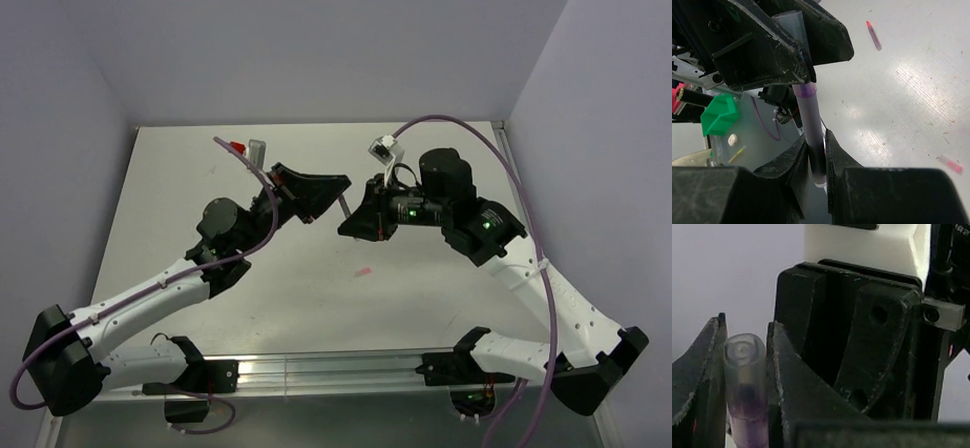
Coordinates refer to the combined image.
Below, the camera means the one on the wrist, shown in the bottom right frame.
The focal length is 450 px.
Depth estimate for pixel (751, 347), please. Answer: 12.2 cm.
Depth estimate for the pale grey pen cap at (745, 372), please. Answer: 12.1 cm.
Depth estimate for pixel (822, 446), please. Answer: 3.5 cm.
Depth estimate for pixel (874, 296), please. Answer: 17.2 cm.
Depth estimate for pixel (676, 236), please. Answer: 70.9 cm.
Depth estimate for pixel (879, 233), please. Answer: 18.9 cm.
